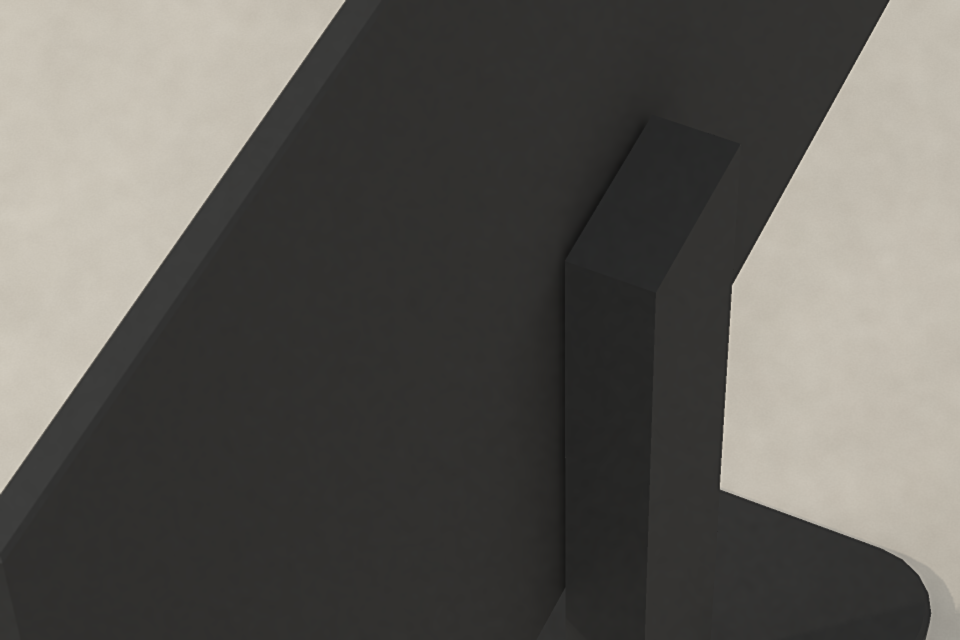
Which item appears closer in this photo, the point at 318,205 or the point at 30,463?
the point at 30,463

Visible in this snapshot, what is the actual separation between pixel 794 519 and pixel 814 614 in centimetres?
3.9

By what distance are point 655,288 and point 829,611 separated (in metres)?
0.290

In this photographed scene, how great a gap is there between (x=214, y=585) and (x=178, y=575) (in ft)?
0.072

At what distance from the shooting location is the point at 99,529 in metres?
0.587

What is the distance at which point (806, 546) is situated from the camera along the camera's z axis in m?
1.080

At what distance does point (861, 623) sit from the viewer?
1060 millimetres

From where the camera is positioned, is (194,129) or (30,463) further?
(194,129)

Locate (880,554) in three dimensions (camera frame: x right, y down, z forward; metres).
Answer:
(0.134, 0.079, 1.077)

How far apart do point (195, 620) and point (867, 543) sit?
1.546 ft

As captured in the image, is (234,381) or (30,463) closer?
(30,463)

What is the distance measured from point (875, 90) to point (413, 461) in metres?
0.516

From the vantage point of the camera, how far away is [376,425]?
0.717 meters

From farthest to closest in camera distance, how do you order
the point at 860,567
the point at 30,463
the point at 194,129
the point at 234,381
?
the point at 194,129
the point at 860,567
the point at 234,381
the point at 30,463

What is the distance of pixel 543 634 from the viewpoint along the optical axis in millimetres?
1060

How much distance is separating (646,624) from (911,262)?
0.296 m

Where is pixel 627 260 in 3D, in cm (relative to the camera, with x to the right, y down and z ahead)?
(3.7, -1.5, 80.8)

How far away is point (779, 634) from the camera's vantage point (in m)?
1.058

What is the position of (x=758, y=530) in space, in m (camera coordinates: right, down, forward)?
(0.094, 0.071, 1.084)

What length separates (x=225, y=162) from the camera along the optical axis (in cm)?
120.8

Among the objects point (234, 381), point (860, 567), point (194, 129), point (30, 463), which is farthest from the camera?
point (194, 129)

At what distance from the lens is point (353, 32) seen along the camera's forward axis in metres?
0.629

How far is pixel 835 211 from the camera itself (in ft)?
3.892
